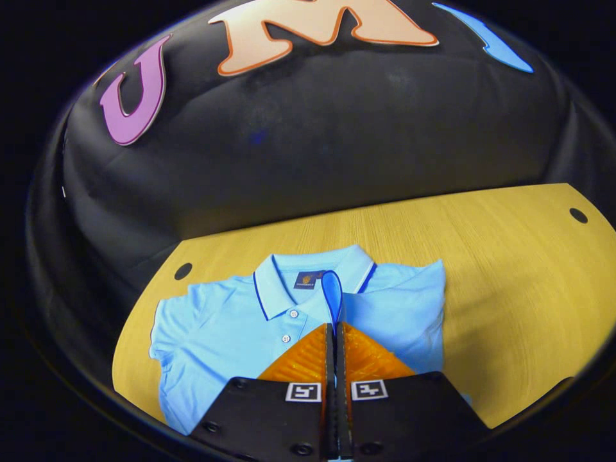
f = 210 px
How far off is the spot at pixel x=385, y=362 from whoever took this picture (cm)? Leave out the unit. 8.0
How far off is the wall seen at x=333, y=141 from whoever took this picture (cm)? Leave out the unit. 28.4
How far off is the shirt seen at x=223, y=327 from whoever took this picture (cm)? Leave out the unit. 23.0
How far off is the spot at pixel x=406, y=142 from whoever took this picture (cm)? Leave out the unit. 26.5
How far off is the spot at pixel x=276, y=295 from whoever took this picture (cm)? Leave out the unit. 25.4
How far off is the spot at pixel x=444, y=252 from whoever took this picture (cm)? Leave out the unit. 22.1
